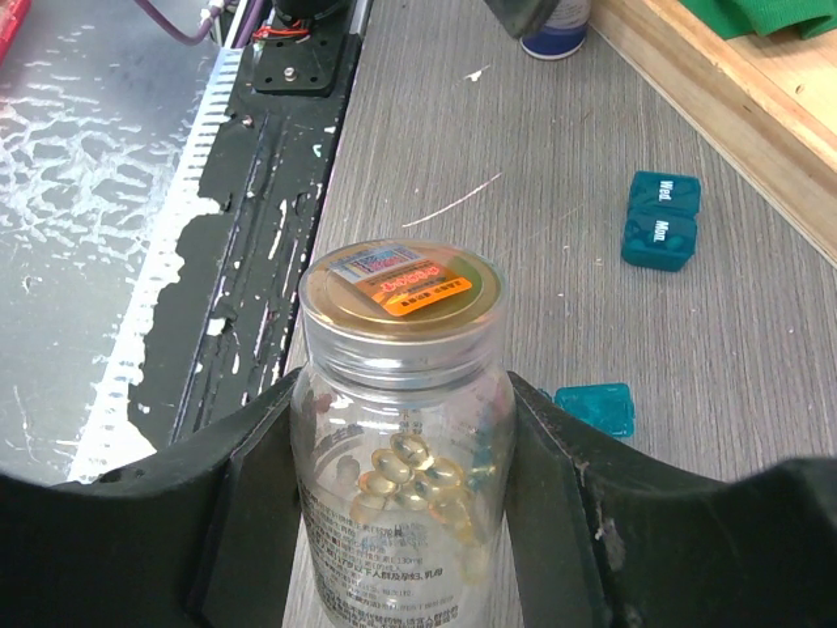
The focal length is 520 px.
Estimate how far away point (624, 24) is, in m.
0.364
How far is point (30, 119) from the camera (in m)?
0.459
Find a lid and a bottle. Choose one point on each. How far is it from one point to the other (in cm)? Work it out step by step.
Lid: at (396, 310), depth ~ 8.9 cm
Bottle: at (402, 408), depth ~ 9.3 cm
Difference across the image ~ 1.8 cm
Depth difference = 9.3 - 8.9 = 0.4 cm
Total distance = sqrt(difference across the image**2 + depth difference**2) = sqrt(1.8**2 + 0.4**2) = 1.8 cm
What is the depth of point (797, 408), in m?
0.280
